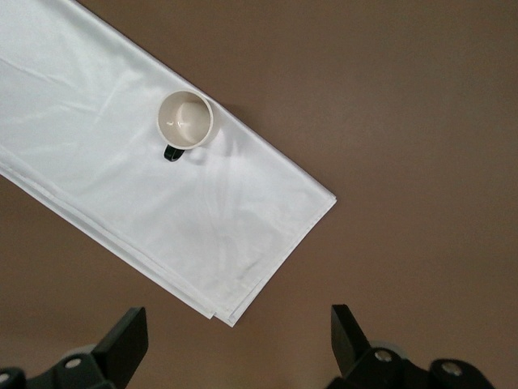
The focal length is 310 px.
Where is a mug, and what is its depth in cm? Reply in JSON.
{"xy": [184, 120], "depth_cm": 58.3}
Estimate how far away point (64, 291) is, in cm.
64.9
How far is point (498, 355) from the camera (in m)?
0.634
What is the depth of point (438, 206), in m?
0.591
